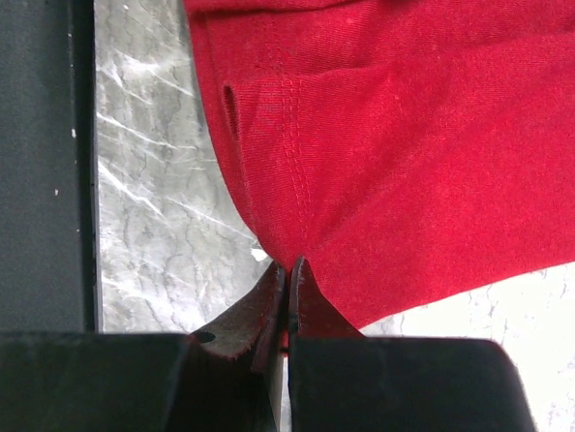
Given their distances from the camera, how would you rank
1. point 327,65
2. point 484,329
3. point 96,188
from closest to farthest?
point 327,65, point 96,188, point 484,329

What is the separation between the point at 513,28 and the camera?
0.478ft

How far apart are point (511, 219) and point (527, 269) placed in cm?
3.2

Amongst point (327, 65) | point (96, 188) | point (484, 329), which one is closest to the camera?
point (327, 65)

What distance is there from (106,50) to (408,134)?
0.403 feet

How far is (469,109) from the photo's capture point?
0.482 feet

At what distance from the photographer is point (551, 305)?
19.6 centimetres

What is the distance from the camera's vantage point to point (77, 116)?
157 millimetres

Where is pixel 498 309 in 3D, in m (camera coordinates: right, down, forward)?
(0.111, 0.049, 0.195)

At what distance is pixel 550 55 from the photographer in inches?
5.75

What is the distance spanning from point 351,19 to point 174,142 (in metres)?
0.086

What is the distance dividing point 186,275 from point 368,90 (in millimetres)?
115

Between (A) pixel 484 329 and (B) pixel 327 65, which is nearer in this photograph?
(B) pixel 327 65

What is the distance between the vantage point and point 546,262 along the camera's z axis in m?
0.182

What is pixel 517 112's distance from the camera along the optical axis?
153 mm

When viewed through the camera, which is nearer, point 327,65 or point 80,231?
point 327,65

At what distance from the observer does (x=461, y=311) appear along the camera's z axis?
19.4 centimetres

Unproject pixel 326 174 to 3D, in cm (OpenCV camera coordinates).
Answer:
(1.6, -1.6, 15.1)

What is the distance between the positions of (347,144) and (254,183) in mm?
40

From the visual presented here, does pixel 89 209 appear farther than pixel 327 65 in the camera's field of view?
Yes

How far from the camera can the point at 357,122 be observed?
5.87 inches

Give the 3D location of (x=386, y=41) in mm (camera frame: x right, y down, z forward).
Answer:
(38, -67, 145)

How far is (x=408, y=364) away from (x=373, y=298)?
0.153 metres
